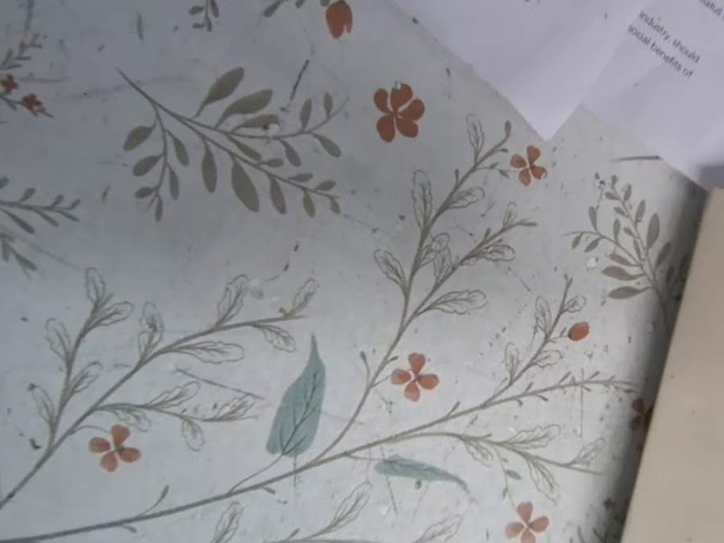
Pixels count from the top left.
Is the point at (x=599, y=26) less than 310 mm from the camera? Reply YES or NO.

YES

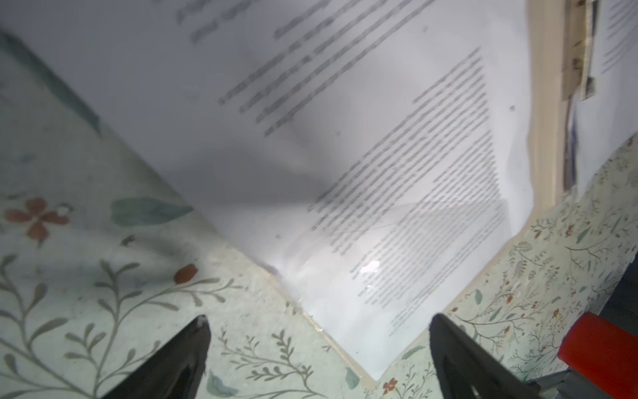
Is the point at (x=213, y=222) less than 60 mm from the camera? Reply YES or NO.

NO

